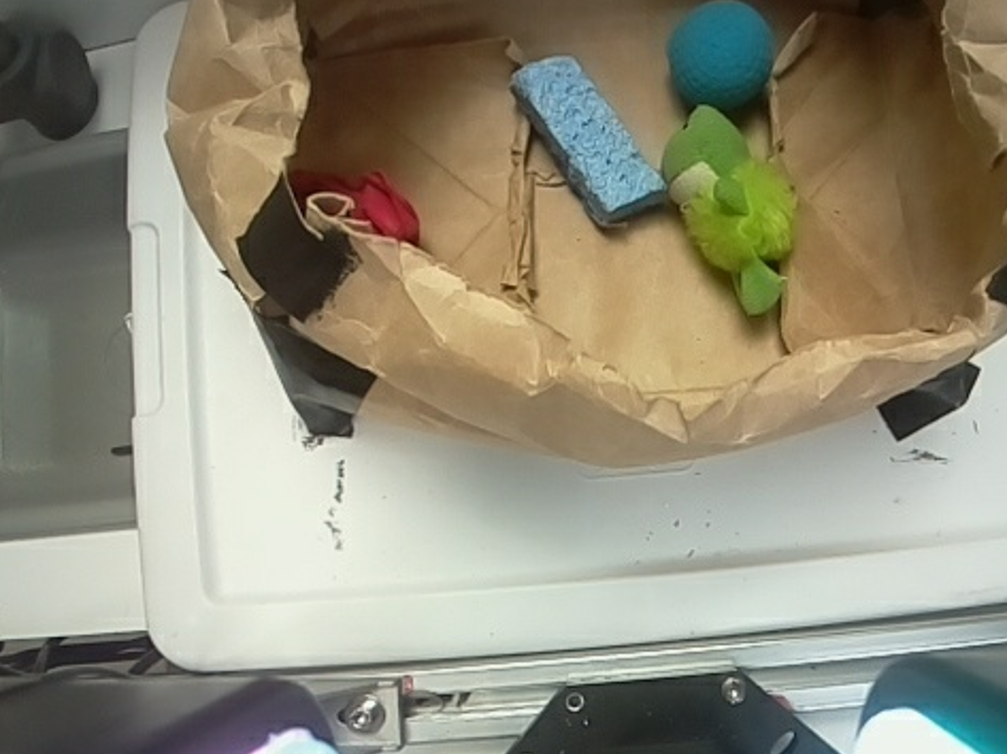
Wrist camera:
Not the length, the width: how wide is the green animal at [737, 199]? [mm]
About 39 millimeters.
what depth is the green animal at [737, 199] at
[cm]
About 24.6 centimeters.
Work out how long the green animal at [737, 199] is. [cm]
About 6.1 centimeters.
